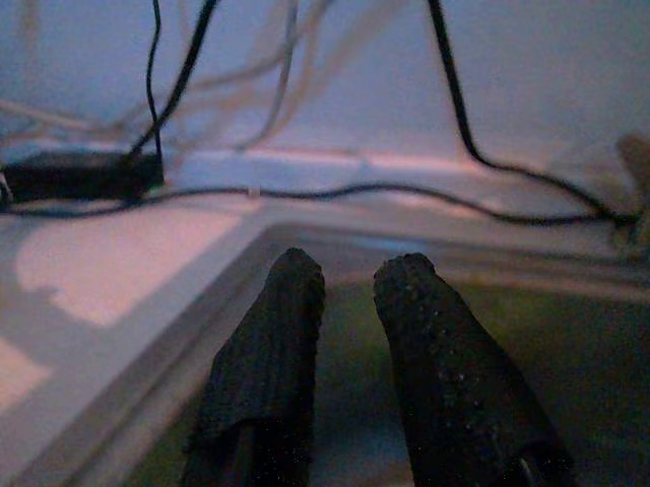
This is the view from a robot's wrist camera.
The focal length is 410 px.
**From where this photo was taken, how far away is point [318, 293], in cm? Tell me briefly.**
Point [318, 293] sits 8.6 centimeters from the camera.

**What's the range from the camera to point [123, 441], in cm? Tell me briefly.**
Along the camera's viewing axis, point [123, 441] is 15.3 centimeters out.

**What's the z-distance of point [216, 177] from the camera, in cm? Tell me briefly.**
The distance between the lens and point [216, 177] is 36.7 centimeters.

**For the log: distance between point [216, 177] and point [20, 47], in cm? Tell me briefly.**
Going straight from point [216, 177] to point [20, 47] covers 21.9 centimeters.

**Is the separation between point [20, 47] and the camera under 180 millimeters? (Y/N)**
N

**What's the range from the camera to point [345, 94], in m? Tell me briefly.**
Relative to the camera, point [345, 94] sits at a depth of 0.313 meters.

